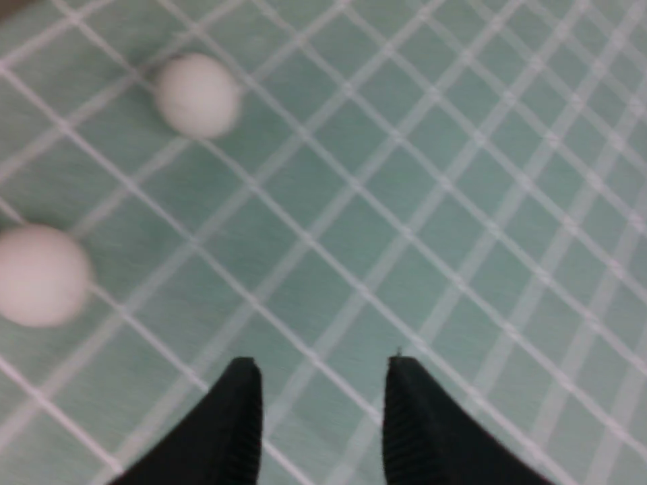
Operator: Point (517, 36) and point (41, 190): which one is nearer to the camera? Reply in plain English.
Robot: Point (41, 190).
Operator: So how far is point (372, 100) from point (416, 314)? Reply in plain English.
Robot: ~120mm
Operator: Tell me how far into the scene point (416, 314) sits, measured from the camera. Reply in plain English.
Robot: Depth: 292mm.
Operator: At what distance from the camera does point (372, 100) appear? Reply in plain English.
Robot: Estimated at 333mm.
